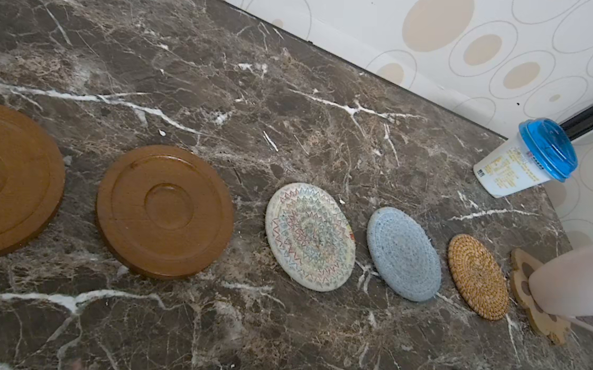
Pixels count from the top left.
Point to a whitish mat, then give the depth in centimeters.
column 308, row 236, 34.9 centimetres
Can you tell how far the paw coaster is from the camera? Give it in centimeters.
54.5
How far is it from the surface at column 282, row 16 over to the surface at column 279, row 267? Give it in centimeters.
37.0
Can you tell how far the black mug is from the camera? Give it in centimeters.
Not found.
Distance of the rattan mat from the lens? Give it in centimeters.
48.1
